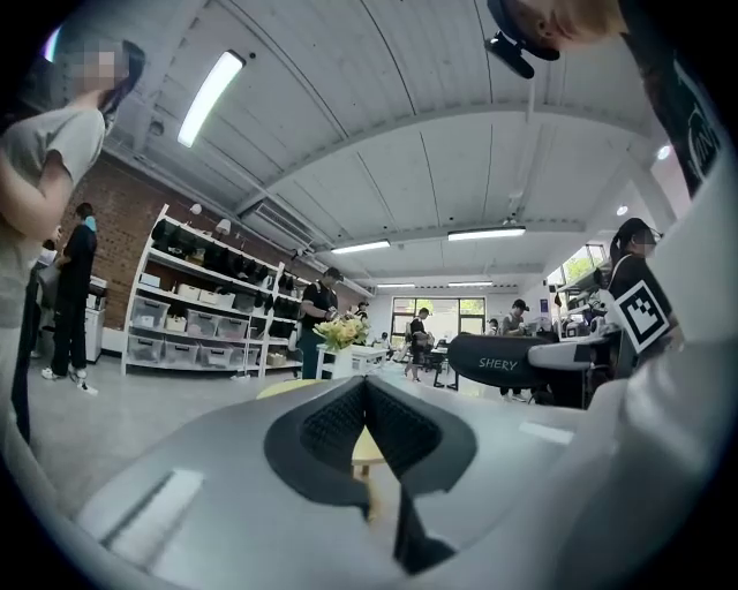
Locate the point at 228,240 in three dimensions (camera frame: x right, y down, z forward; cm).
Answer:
(-234.9, -90.2, 250.2)

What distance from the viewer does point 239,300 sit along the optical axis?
90.39 inches

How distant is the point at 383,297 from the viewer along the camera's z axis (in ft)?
19.489

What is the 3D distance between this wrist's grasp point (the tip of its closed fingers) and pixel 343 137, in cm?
228.1

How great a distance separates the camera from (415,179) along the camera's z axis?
6.619ft

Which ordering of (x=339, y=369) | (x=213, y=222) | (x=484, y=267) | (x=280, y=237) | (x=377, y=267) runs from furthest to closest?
(x=377, y=267), (x=484, y=267), (x=280, y=237), (x=213, y=222), (x=339, y=369)

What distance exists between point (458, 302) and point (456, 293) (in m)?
0.313

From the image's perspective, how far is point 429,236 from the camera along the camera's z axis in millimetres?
2957

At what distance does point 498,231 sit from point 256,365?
172.43 inches

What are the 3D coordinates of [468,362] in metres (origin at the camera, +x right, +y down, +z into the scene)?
(0.140, 0.095, 0.204)

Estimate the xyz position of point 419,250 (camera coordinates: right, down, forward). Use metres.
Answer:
(1.272, -0.971, 3.889)

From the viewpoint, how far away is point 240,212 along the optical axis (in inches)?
103.29

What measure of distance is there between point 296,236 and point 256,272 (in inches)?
43.65

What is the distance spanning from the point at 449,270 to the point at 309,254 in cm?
374.9

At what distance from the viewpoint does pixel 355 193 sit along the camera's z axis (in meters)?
2.396

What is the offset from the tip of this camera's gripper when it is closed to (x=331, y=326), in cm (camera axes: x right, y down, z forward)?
(-13.5, 7.9, 54.2)

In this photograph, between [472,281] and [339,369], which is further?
[472,281]

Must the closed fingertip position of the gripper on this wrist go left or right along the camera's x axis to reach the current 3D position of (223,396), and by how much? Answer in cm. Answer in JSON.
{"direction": "left", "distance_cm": 167.3}

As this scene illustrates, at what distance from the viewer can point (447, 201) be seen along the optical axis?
7.494ft

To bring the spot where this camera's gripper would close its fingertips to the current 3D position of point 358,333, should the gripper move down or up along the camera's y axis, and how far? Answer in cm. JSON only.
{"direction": "down", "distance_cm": 11.1}

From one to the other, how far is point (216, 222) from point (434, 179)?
138.14 inches

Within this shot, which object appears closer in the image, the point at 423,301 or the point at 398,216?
the point at 398,216

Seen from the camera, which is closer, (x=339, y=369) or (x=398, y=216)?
(x=339, y=369)

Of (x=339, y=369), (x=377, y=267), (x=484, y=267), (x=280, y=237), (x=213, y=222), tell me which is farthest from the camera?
(x=377, y=267)

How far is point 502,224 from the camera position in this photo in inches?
94.64

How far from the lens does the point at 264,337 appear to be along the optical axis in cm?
263.6

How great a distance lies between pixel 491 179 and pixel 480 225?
1.021 m
